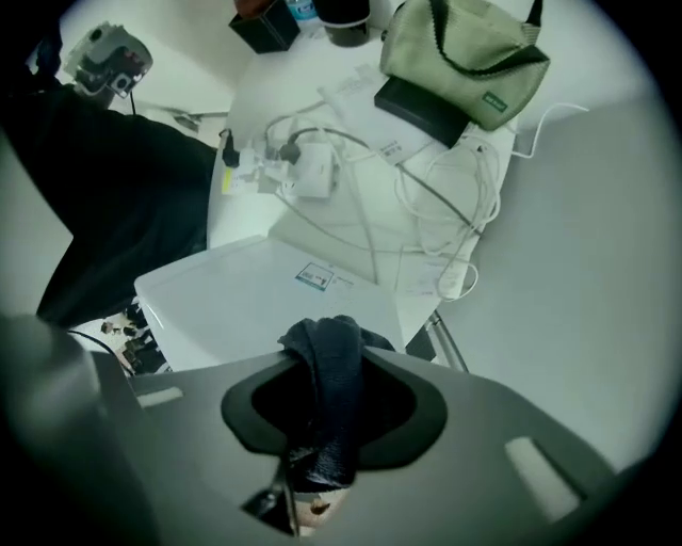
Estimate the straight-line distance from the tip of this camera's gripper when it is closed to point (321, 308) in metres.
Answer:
0.085

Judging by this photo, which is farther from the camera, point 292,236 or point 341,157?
point 292,236

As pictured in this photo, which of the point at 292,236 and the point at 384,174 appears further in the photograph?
the point at 292,236

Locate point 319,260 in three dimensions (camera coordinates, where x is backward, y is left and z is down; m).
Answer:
(-0.304, 0.038, -0.014)

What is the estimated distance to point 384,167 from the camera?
9.69 inches

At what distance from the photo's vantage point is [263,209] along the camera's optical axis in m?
0.308

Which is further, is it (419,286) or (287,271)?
(419,286)

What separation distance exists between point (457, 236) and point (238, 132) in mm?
488

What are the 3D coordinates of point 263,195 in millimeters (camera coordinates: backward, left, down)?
(-298, 155, -149)

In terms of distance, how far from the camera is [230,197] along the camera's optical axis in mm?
309

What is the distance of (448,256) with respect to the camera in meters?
0.276

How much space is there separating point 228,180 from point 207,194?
10.6cm

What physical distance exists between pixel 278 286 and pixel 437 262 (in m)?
0.284

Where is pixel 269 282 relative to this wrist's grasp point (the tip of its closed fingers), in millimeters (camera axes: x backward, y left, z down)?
(-87, 82, -35)

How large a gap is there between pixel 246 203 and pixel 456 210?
0.416 m

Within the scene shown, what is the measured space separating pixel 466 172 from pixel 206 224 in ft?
1.903

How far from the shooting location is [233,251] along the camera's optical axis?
0.724 ft

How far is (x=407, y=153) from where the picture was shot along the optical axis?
0.216 metres

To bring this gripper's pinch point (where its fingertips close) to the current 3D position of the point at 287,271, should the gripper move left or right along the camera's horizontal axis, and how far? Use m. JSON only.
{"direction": "left", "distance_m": 0.070}

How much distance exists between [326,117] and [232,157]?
0.183m

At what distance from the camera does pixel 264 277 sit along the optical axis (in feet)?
0.647

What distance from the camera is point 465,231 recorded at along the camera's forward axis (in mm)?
252

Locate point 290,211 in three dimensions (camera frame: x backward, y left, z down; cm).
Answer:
(-30.2, 9.6, -11.1)

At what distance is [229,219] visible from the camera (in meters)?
0.328
